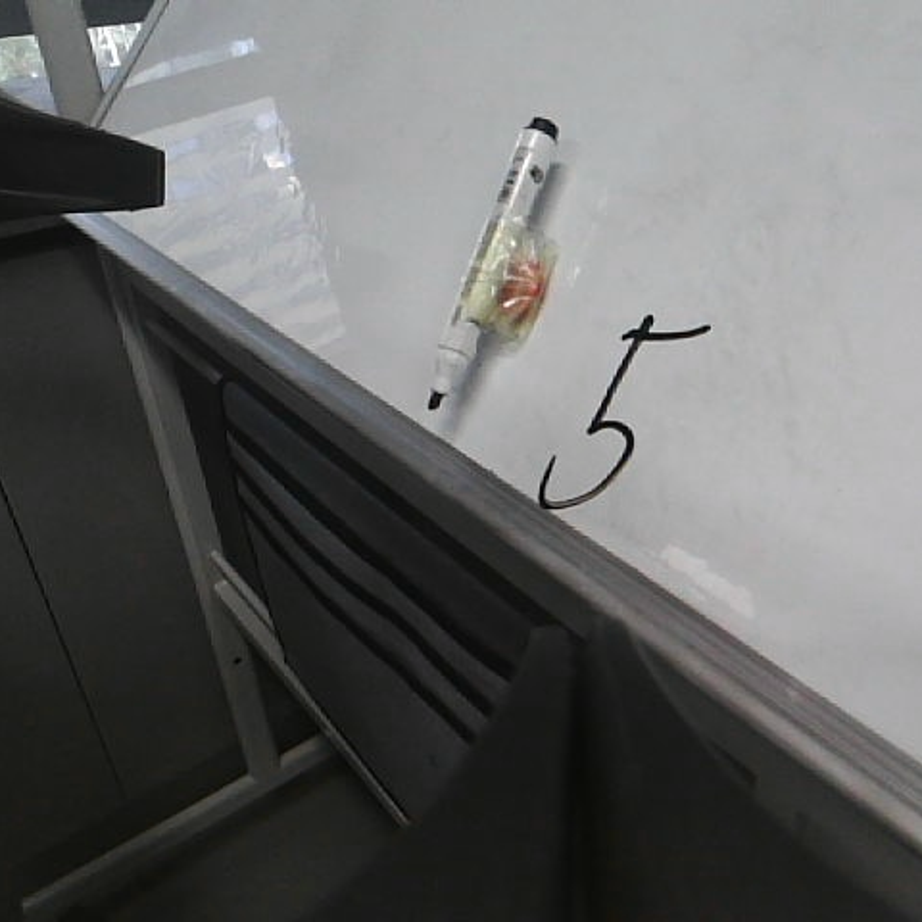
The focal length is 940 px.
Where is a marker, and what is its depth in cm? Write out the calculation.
Position in the image: (506, 239)
Edges: (473, 258), (545, 285)
Size in pixels = √((545 - 473)² + (285 - 258)²) = 77 px
Physical size ≈ 3.1 cm
Depth = focal length × physical size / size in pixels = 940 × 3.1 / 77 = 37.8 cm
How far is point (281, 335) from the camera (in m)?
0.515
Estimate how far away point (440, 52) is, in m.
0.496
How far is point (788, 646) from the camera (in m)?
0.282
